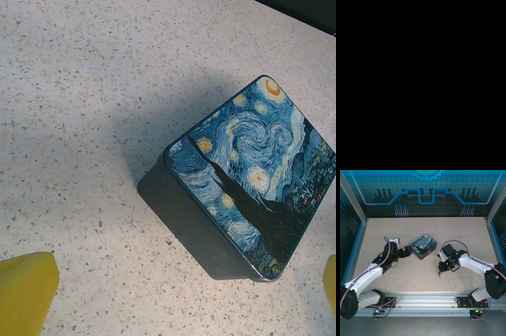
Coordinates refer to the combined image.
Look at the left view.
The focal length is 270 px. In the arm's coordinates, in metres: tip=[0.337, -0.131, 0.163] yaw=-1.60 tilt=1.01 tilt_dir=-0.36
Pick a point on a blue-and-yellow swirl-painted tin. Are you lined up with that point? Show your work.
Blue-and-yellow swirl-painted tin: pixel (252, 176)
Spot straight below the gripper: (102, 284)
Error right in the picture: about 0.097 m
Error up in the picture: about 0.084 m
Picture right, in the arm's axes = (cos(yaw), sin(yaw)) = (cos(-1.60), sin(-1.60)) = (-0.029, -1.000)
Picture up, in the arm's axes = (-sin(yaw), cos(yaw)) = (1.000, -0.029)
Move = error right * picture right + error up * picture up = 0.097 * (-0.029, -1.000) + 0.084 * (1.000, -0.029) = (0.081, -0.099) m
New position = tip + move = (0.337, -0.131) + (0.081, -0.099) = (0.418, -0.230) m
Length of the move = sqrt(0.081^2 + (-0.099)^2) = 0.128 m
Lined up (within 0.02 m)? 0.128 >= 0.02, so no
